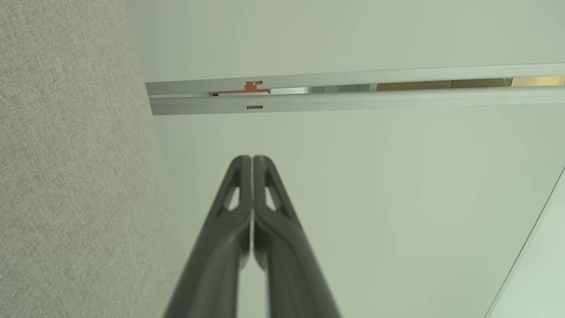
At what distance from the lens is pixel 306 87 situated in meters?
0.732

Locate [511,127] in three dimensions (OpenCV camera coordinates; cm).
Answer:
(50.9, -7.2, 81.4)

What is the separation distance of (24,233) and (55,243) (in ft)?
0.095

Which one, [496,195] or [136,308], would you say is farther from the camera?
[496,195]

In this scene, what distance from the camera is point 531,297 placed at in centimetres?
117.3

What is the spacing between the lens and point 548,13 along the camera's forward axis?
0.671 meters

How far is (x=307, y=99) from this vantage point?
0.745 metres

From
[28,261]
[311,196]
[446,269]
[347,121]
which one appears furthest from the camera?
[446,269]

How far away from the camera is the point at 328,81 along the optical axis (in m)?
0.725

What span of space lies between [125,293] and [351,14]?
0.596 m

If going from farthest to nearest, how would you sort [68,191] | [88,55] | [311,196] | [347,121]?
[311,196], [347,121], [88,55], [68,191]

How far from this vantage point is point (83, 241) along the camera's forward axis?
0.794 ft

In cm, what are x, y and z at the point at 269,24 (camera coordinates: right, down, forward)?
(-2.4, -26.1, 65.5)

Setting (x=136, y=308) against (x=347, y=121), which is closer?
(x=136, y=308)

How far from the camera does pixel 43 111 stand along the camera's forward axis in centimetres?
19.7

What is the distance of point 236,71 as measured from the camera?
2.305ft

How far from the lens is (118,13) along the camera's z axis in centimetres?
31.7

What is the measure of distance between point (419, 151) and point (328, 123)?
0.751ft

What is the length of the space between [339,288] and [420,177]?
0.456m

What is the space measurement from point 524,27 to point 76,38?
30.47 inches

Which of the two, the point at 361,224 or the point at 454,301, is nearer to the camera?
the point at 361,224

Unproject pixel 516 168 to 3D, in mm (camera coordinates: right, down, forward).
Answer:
(556, 21, 875)

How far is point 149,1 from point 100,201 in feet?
1.625
